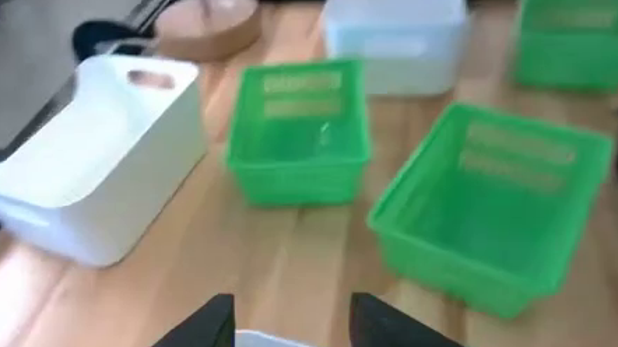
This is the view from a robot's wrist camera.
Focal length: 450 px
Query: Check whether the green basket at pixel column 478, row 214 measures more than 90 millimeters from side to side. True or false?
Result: true
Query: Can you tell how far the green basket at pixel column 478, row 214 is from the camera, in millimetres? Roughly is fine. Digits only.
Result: 356
